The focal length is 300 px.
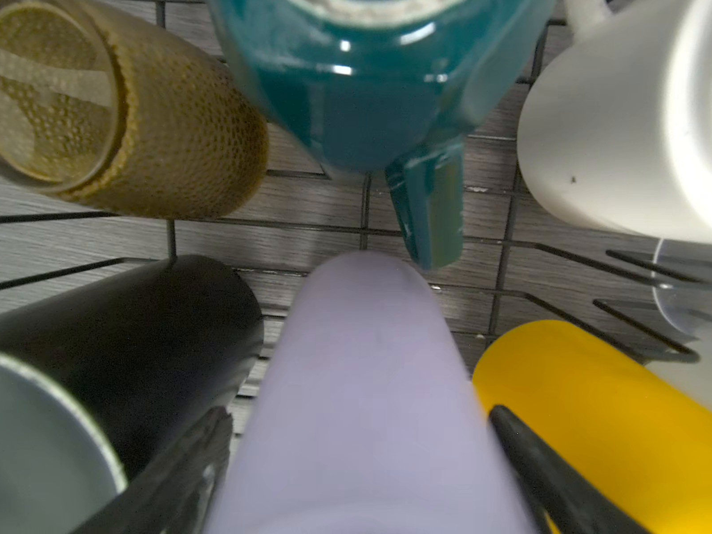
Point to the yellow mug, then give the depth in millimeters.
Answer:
(610,416), 103 millimeters

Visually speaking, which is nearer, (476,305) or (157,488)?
(157,488)

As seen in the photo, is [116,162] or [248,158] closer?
[116,162]

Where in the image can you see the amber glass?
(112, 120)

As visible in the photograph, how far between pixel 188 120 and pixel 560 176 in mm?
144

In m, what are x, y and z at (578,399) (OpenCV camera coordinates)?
(0.084, 0.046, 0.114)

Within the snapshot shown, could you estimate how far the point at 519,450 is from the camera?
7.8 cm

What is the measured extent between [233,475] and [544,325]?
0.162 metres

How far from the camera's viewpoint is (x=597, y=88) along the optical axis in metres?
0.101

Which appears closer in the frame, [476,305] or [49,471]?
[49,471]

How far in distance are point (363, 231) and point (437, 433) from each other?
0.404 ft

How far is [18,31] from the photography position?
0.237ft

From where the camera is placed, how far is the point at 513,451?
8.0 cm

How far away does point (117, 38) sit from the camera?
74mm

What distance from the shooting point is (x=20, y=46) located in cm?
7.3

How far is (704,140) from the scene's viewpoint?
2.88 inches

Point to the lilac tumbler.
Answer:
(361, 394)

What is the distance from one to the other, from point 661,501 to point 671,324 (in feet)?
0.440

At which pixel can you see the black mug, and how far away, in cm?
[102, 347], 8.5 cm

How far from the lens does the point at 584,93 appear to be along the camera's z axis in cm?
10.8

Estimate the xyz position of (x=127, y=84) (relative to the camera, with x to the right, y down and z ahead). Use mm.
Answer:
(-60, -45, 75)
